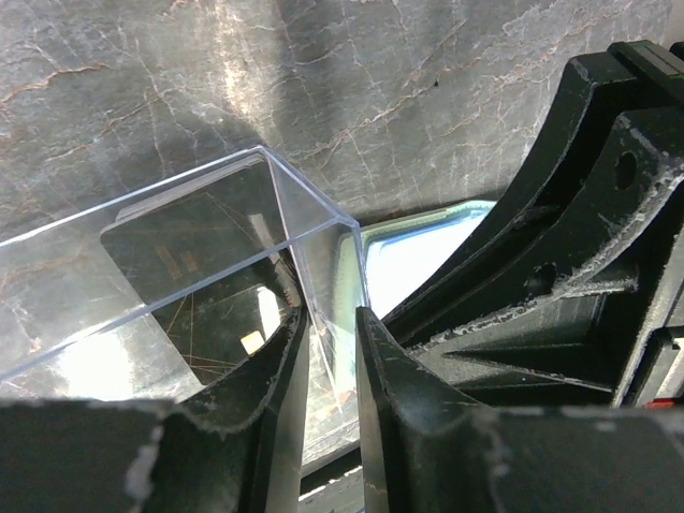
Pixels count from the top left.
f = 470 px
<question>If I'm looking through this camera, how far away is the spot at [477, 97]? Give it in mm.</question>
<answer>Roughly 207 millimeters from the viewpoint.</answer>
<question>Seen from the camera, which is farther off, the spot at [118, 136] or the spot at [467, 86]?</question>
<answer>The spot at [467, 86], I'd say.</answer>
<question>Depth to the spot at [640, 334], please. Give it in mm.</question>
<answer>117 millimeters from the camera.</answer>
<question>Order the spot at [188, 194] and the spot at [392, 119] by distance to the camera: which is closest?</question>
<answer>It looks like the spot at [188, 194] is nearer.</answer>
